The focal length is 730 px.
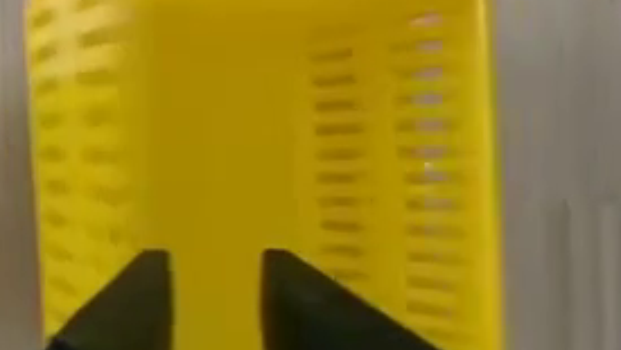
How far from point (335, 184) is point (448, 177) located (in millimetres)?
41

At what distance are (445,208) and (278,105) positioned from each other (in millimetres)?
60

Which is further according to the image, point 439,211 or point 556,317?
point 556,317

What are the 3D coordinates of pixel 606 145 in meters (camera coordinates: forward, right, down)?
(0.273, 0.098, -0.010)

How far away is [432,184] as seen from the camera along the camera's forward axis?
0.208 m

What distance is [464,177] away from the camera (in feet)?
0.657

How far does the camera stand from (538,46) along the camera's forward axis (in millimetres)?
263

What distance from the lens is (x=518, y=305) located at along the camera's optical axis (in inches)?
10.56

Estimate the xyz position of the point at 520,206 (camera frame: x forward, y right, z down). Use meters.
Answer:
(0.266, 0.069, 0.010)

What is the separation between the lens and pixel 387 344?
7.7 cm

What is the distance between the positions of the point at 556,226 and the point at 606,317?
0.122ft

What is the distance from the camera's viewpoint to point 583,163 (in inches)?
10.68

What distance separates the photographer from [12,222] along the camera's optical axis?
21.8 cm

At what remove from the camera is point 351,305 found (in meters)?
0.087

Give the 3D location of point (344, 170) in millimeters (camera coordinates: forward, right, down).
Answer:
(232, 9, -1)

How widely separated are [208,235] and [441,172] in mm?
73

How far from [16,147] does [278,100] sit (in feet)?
0.274

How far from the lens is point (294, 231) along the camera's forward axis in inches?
9.50
